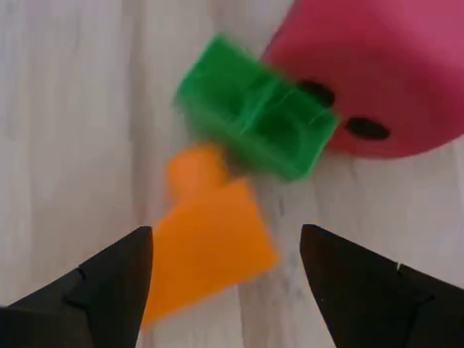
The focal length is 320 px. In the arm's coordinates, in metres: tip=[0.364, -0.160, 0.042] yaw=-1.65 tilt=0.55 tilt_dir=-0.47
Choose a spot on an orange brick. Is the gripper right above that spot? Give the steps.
Orange brick: at (207, 231)
Where the gripper would land: (219, 235)
Gap right in the picture ≈ -0.004 m
Gap up in the picture ≈ 0.002 m
Picture right, in the arm's axes = (cos(yaw), sin(yaw)) = (cos(-1.65), sin(-1.65)) = (-0.079, -0.997)
Picture up, in the arm's axes = (-sin(yaw), cos(yaw)) = (0.997, -0.079)
Move = gap right · picture right + gap up · picture up = -0.004 · (-0.079, -0.997) + 0.002 · (0.997, -0.079) = (0.002, 0.004) m
New position = tip + move = (0.364, -0.160) + (0.002, 0.004) = (0.366, -0.156) m
Length of the move = √(0.002² + 0.004²) = 0.004 m
Lined up (within 0.02 m)? 0.004 < 0.02, so yes
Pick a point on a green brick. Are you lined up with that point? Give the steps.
Green brick: at (257, 106)
Where the gripper would land: (219, 235)
Gap right in the picture ≈ 0.014 m
Gap up in the picture ≈ 0.048 m
Picture right, in the arm's axes = (cos(yaw), sin(yaw)) = (cos(-1.65), sin(-1.65)) = (-0.079, -0.997)
Picture up, in the arm's axes = (-sin(yaw), cos(yaw)) = (0.997, -0.079)
Move = gap right · picture right + gap up · picture up = 0.014 · (-0.079, -0.997) + 0.048 · (0.997, -0.079) = (0.047, -0.018) m
New position = tip + move = (0.364, -0.160) + (0.047, -0.018) = (0.411, -0.178) m
Length of the move = √(0.047² + (-0.018)²) = 0.050 m
Lined up (within 0.02 m)? 0.050 ≥ 0.02, so no
